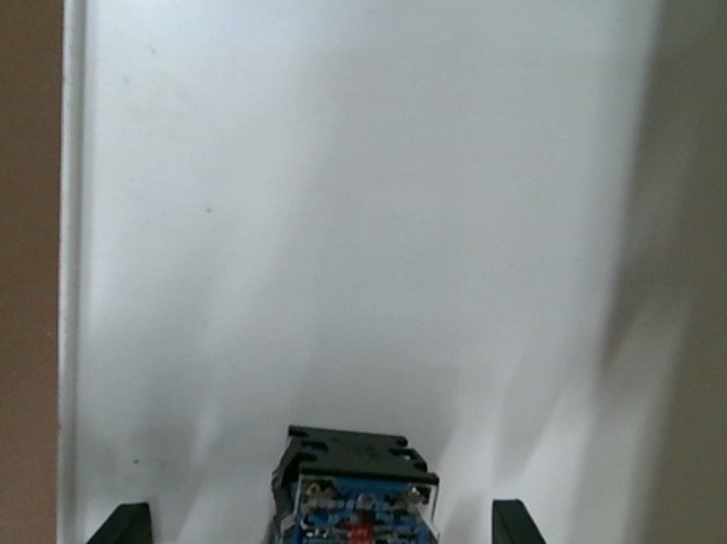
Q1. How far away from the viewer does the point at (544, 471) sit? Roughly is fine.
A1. Roughly 17 cm.

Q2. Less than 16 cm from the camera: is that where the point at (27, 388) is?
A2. No.

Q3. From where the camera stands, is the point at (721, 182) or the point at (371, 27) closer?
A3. The point at (371, 27).

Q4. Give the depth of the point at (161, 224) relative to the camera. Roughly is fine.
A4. Roughly 14 cm.

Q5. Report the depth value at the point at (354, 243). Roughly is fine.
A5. Roughly 15 cm.

